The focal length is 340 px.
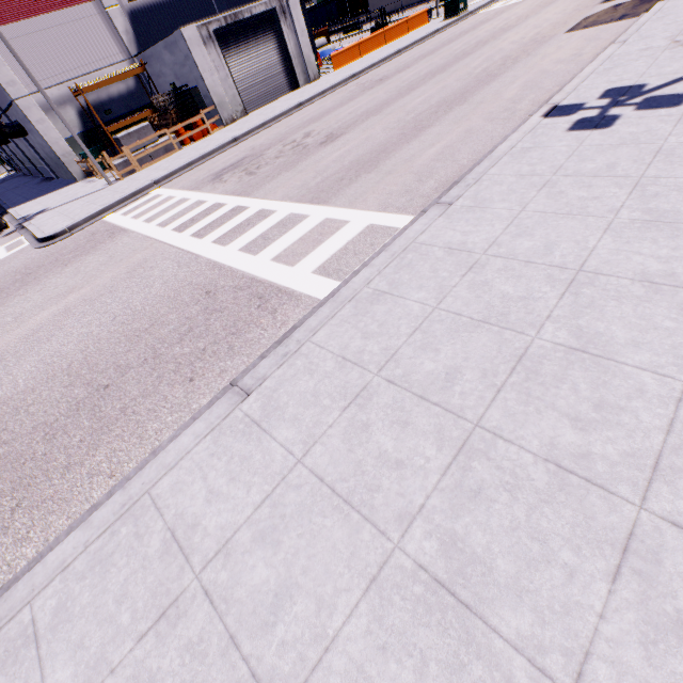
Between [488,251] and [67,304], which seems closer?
[488,251]

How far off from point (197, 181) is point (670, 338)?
16.3 metres

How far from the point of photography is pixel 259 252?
7.98 meters

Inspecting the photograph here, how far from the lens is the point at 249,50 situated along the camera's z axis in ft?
71.7

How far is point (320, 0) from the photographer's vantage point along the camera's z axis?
71.6m

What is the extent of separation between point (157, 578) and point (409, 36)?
1473 inches

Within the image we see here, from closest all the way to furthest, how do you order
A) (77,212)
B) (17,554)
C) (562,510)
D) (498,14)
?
(562,510), (17,554), (77,212), (498,14)

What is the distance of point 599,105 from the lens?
25.1ft

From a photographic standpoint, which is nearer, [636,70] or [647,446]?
[647,446]

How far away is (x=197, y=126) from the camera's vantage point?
830 inches

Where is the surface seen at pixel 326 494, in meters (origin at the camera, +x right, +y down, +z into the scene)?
(-0.15, 1.44, 3.21)

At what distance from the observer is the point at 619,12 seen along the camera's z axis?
14297 mm

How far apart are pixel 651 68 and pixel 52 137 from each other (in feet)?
99.7

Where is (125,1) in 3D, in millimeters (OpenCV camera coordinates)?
(-14327, -22534, 22641)

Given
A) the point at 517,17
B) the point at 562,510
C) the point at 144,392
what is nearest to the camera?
the point at 562,510

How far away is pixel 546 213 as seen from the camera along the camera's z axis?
17.5ft

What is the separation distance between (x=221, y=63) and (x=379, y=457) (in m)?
26.2

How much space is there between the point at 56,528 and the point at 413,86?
19.2 m

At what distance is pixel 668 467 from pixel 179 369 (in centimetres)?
605

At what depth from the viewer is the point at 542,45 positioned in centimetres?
1411

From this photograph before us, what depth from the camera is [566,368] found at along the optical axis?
134 inches

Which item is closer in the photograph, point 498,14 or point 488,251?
point 488,251

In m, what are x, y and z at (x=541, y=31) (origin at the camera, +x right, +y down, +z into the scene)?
(9.40, -14.57, 16.05)
